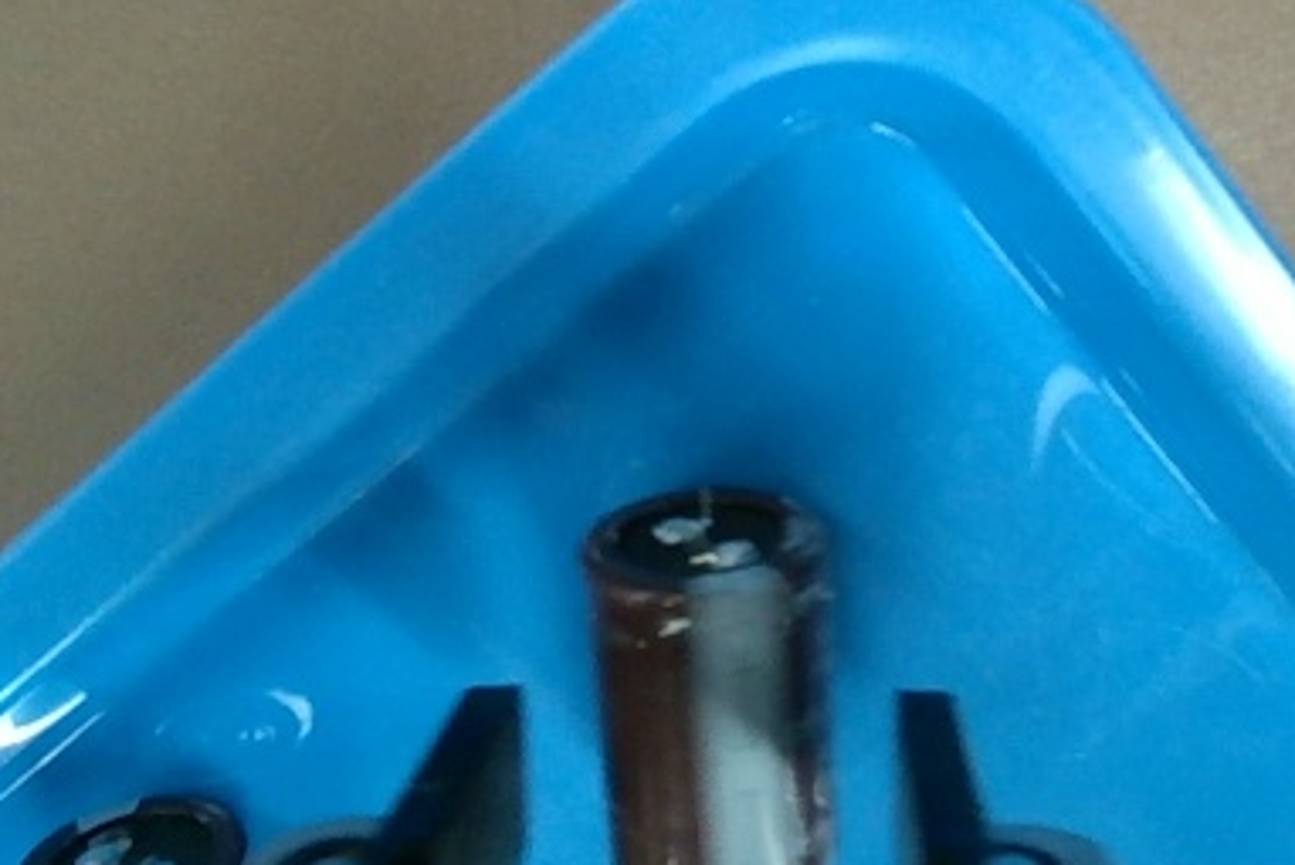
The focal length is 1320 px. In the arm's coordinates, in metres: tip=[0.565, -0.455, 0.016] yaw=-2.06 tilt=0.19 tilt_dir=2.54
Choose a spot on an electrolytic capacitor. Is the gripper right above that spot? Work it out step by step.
Electrolytic capacitor: at (706, 710)
Where the gripper would land: (704, 806)
Offset right in the image ~ 0.001 m
Offset up in the image ~ 0.017 m
Image right, in the arm's axes = (cos(yaw), sin(yaw)) = (cos(-2.06), sin(-2.06)) = (-0.470, -0.883)
Image up, in the arm's axes = (-sin(yaw), cos(yaw)) = (0.883, -0.470)
Move = offset right * image right + offset up * image up = 0.001 * (-0.470, -0.883) + 0.017 * (0.883, -0.470) = (0.015, -0.009) m
Target = tip + move = (0.565, -0.455) + (0.015, -0.009) = (0.580, -0.464) m
Distance to move = sqrt(0.015**2 + (-0.009)**2) = 0.017 m
Lined up (within 0.02 m)? 0.017 < 0.02, so yes
